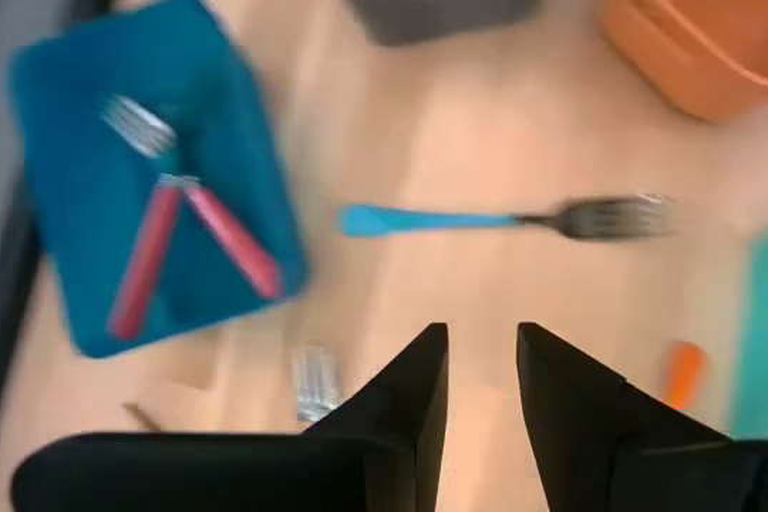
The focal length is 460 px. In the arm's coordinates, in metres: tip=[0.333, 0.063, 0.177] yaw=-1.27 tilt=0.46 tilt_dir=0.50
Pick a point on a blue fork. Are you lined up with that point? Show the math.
Blue fork: at (477, 219)
Spot straight below the gripper: (484, 321)
Offset right in the picture ≈ -0.004 m
Offset up in the picture ≈ 0.065 m
Picture right, in the arm's axes = (cos(yaw), sin(yaw)) = (cos(-1.27), sin(-1.27)) = (0.296, -0.955)
Picture up, in the arm's axes = (-sin(yaw), cos(yaw)) = (0.955, 0.296)
Move = offset right × picture right + offset up × picture up = -0.004 × (0.296, -0.955) + 0.065 × (0.955, 0.296) = (0.061, 0.023) m
New position = tip + move = (0.333, 0.063) + (0.061, 0.023) = (0.394, 0.086) m
Distance to move = √(0.061² + 0.023²) = 0.065 m
Lined up (within 0.02 m)? 0.065 ≥ 0.02, so no
